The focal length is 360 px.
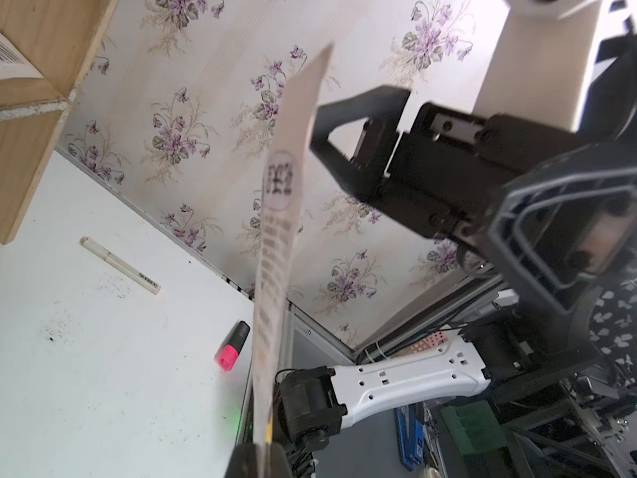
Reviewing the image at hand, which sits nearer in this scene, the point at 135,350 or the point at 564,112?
the point at 564,112

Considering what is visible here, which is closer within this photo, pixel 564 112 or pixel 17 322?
pixel 564 112

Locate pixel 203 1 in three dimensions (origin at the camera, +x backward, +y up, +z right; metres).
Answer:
(-0.556, 0.346, -0.184)

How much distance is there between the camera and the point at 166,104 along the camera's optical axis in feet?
2.021

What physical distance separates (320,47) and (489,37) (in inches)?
10.24

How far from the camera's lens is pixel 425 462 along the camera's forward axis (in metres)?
0.818

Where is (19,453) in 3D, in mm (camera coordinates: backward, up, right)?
(-290, -191, -283)

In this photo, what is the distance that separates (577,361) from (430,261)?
1.141 ft

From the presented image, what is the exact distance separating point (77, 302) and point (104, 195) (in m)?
0.214

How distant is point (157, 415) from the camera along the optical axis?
415 mm

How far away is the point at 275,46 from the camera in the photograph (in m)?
0.594

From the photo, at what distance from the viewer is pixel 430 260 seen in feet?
2.601

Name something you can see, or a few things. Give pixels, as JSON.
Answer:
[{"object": "bag", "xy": [275, 220]}]

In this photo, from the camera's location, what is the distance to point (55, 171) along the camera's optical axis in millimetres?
519

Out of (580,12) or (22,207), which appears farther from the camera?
(22,207)

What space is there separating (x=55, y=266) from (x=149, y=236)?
0.586 ft

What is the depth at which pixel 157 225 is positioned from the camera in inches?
27.95

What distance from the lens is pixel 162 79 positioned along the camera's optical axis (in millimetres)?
597
